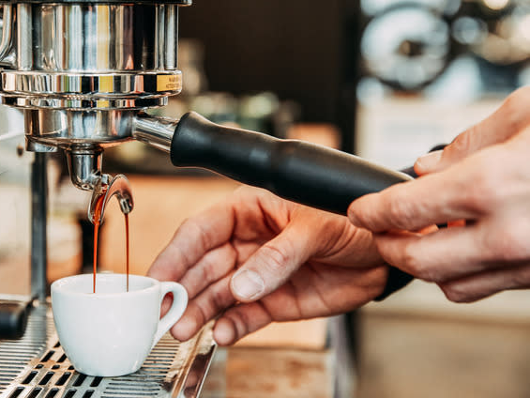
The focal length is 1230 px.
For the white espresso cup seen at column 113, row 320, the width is 7.1cm.
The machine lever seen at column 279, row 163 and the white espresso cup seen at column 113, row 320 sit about 12.5cm from each other.
